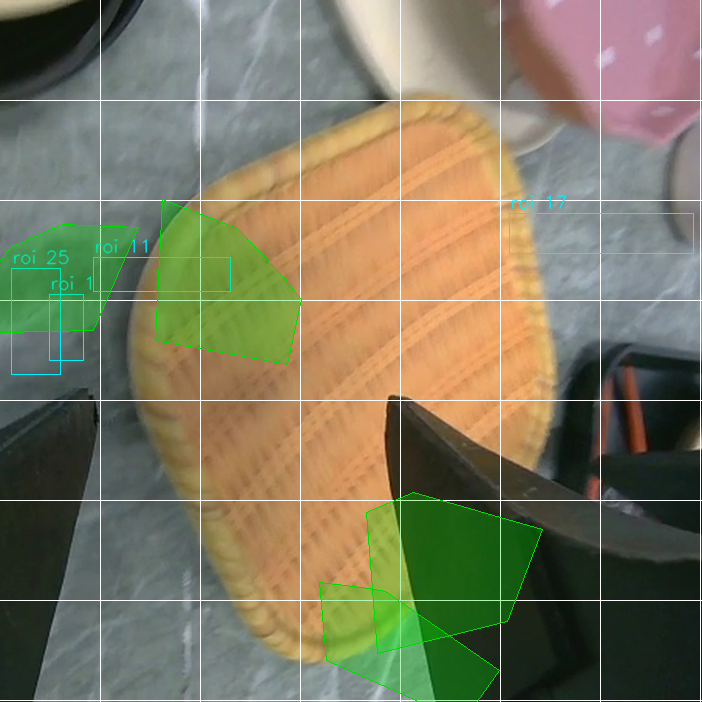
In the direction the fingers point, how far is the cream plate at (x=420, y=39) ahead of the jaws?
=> 17.5 centimeters.
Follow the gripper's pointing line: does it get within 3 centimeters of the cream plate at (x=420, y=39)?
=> No.
